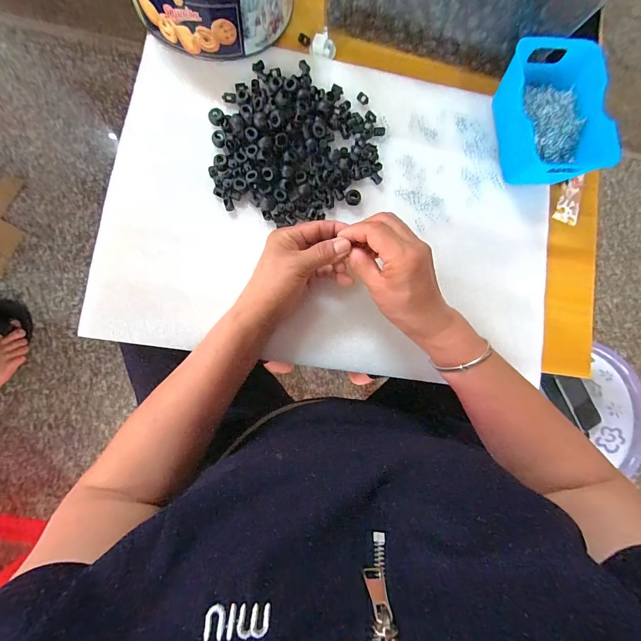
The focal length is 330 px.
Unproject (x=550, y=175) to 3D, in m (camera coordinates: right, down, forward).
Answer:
(0.267, -0.168, 0.380)

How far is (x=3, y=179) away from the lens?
0.889 m

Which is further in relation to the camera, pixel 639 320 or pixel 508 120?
pixel 639 320

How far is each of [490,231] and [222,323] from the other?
34.2cm

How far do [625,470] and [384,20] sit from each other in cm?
87.3

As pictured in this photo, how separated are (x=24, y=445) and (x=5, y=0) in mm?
1255

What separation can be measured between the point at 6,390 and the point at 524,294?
112.6 centimetres

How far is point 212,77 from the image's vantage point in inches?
15.39

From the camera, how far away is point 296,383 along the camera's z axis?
0.877 meters

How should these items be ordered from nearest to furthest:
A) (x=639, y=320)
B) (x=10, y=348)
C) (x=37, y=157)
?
(x=10, y=348) → (x=37, y=157) → (x=639, y=320)

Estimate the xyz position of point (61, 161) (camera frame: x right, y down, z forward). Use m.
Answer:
(-0.707, -0.434, 0.898)

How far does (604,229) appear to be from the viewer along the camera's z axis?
104.6 centimetres

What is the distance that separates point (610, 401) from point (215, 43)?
91.8 cm

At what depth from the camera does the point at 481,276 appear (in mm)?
405

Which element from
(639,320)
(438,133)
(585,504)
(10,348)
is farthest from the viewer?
(639,320)

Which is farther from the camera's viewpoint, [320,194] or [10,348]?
[10,348]

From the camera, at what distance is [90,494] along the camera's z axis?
0.268 m

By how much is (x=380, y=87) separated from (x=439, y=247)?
21.6 cm

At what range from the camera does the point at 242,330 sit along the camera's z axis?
31.3 cm

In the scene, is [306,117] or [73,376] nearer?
[306,117]

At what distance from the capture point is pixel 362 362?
0.376 meters

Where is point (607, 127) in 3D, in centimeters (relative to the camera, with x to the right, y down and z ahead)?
(32.4, -21.7, 37.0)

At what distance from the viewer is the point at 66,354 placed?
84.5cm
